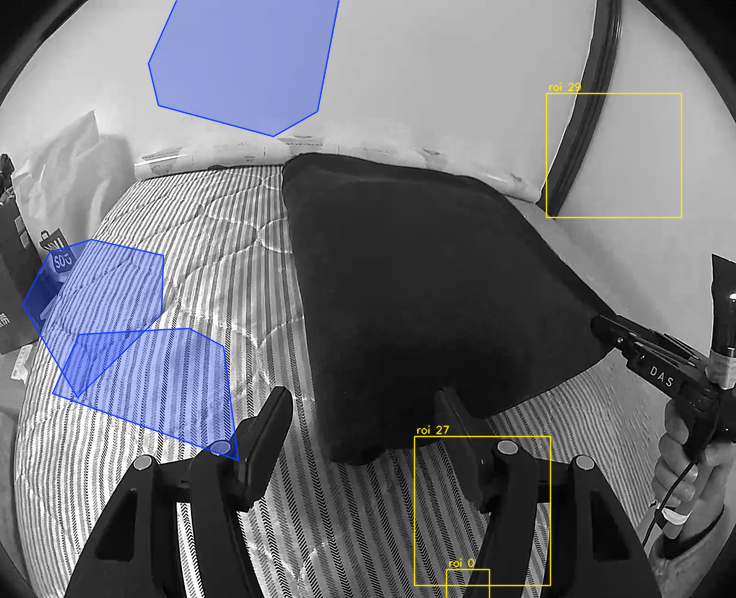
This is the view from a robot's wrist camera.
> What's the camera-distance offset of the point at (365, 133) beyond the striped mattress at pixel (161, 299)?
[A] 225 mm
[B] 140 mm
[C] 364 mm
[A] 225 mm
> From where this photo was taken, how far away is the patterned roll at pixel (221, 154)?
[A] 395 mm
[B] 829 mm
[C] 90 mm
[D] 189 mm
[A] 395 mm
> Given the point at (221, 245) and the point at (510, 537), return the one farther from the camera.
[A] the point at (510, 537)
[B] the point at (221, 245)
[B] the point at (221, 245)
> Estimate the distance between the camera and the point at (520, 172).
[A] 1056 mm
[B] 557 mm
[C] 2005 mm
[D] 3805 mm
[B] 557 mm
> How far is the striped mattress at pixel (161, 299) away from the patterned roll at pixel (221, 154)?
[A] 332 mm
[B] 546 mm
[A] 332 mm
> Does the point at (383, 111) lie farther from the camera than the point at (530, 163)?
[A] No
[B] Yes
[A] No
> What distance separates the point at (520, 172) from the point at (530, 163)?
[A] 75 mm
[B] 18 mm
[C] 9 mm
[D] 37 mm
[D] 37 mm
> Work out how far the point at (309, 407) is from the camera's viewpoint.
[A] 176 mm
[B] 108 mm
[A] 176 mm
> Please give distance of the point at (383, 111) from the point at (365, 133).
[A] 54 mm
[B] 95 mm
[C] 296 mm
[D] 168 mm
[A] 54 mm
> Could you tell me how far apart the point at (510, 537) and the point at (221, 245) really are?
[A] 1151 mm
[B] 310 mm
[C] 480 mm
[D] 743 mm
[B] 310 mm
